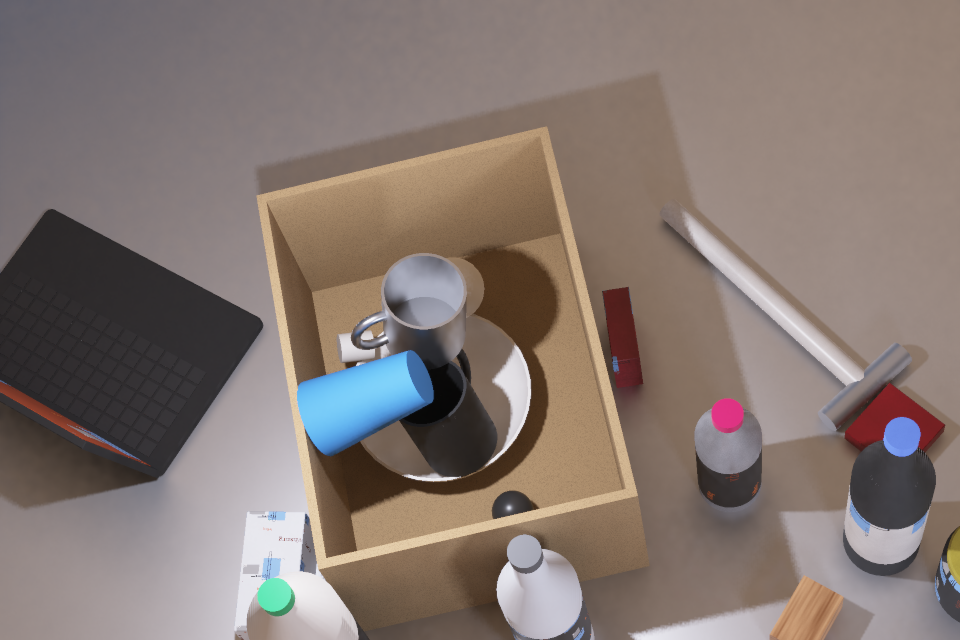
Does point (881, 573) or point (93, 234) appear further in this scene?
point (93, 234)

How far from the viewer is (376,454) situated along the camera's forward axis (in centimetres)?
196.9

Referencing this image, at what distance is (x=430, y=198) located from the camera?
1964mm

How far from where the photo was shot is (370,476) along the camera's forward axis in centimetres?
200.1

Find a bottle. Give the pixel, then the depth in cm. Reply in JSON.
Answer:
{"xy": [889, 501], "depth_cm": 170.9}

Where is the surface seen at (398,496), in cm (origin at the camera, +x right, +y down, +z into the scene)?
(-8.5, 18.5, 198.8)

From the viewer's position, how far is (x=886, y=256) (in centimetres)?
203.1

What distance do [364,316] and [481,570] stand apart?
0.371 meters

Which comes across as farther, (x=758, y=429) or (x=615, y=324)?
(x=615, y=324)

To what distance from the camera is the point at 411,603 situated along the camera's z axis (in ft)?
6.178

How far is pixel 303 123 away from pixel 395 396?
1.724 feet

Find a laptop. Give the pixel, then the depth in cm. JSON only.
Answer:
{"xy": [112, 345], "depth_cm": 209.5}

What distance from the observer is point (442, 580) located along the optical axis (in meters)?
1.837

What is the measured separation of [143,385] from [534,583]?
1.958ft

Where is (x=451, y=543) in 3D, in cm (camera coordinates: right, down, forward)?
(-2.6, 20.5, 174.5)

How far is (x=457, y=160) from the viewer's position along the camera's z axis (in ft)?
6.250

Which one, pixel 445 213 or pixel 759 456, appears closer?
pixel 759 456

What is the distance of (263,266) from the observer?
212.4 cm

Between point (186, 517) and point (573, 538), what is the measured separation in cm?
45.3
